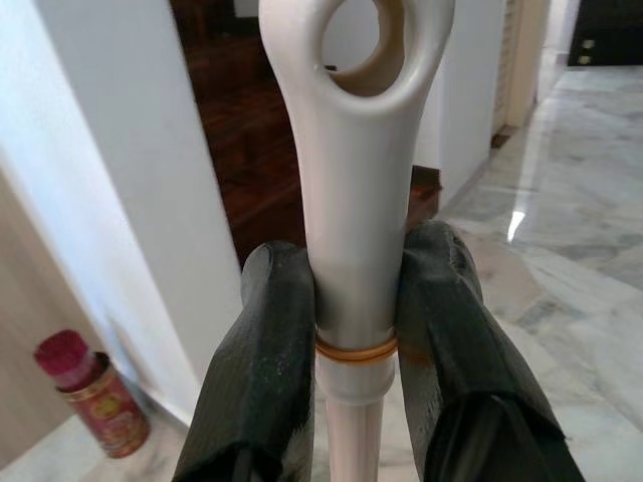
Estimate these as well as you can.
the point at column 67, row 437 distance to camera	1.001 m
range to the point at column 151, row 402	1.036 m
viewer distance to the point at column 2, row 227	0.879 m
